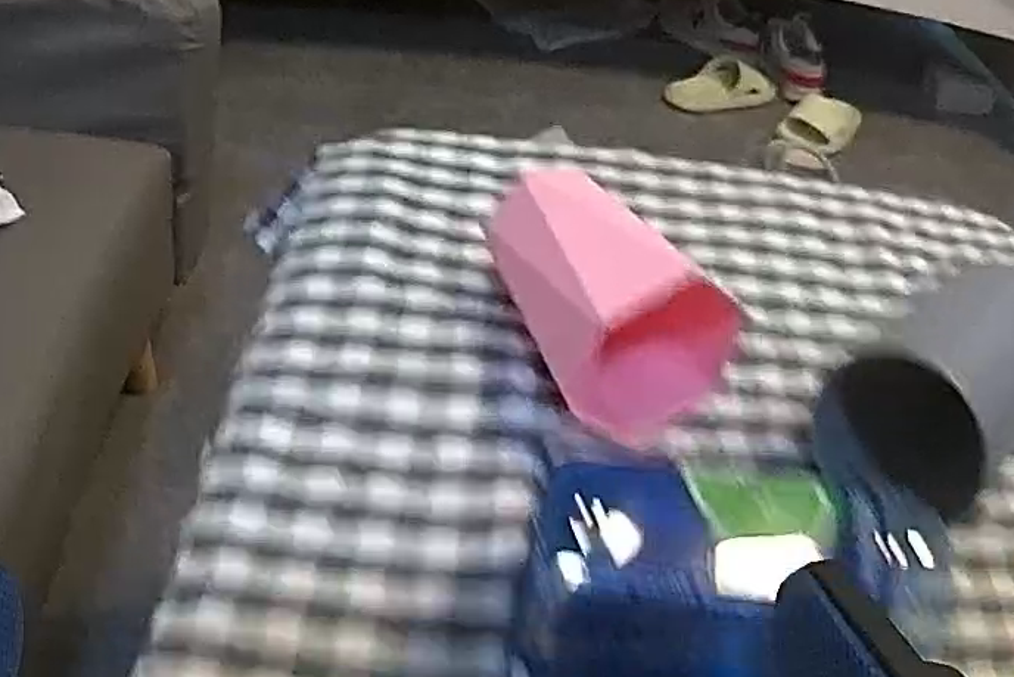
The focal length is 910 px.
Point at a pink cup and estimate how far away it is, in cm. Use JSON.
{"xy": [633, 331], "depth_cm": 27.8}
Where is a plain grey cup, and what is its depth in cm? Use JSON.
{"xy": [960, 338], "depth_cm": 25.1}
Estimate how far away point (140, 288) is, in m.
0.80
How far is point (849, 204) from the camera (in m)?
0.43
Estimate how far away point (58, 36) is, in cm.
80.4
